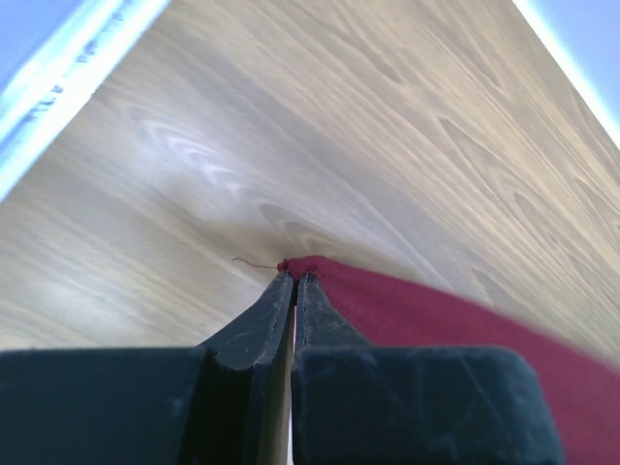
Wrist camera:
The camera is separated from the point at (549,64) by 399 mm.
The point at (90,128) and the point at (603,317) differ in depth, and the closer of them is the point at (90,128).
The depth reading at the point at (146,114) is 274 mm.
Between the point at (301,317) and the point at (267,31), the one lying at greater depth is the point at (267,31).
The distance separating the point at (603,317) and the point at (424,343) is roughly 281 mm.
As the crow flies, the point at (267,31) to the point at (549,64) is 306 mm.
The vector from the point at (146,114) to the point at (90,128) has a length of 39 mm.
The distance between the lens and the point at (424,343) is 356 mm.
